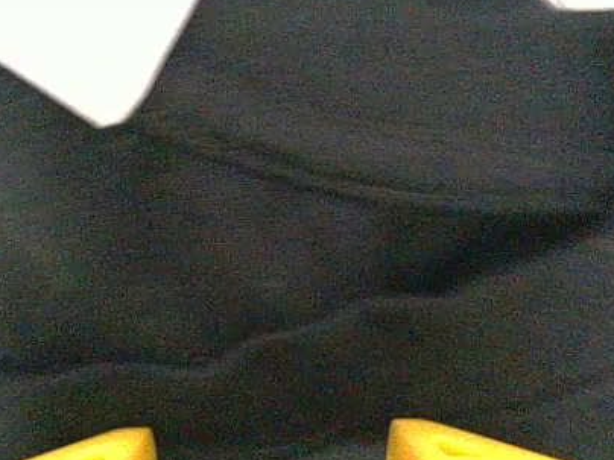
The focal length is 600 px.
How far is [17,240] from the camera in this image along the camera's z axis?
9.3 cm

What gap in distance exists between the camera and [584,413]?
100 millimetres

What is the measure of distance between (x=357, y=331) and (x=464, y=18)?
0.053 metres

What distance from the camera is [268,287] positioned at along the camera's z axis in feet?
0.317

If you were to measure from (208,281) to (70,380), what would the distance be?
0.029 meters

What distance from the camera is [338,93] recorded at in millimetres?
96

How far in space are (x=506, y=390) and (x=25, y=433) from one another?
0.080 meters

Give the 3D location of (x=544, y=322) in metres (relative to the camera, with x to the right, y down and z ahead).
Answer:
(0.038, 0.015, 0.098)

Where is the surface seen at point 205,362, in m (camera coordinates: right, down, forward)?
(-0.017, 0.022, 0.098)

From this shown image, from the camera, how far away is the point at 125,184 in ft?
0.312

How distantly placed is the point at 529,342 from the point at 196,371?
0.054 metres

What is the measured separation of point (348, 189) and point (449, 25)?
31 millimetres

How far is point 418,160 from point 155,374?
5.5 cm

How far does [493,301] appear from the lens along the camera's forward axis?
98mm

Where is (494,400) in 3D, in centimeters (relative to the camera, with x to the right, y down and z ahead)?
(3.1, 2.8, 10.0)

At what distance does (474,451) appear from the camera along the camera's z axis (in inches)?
3.15

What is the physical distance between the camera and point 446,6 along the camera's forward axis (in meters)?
0.095

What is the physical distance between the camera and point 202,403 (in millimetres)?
97
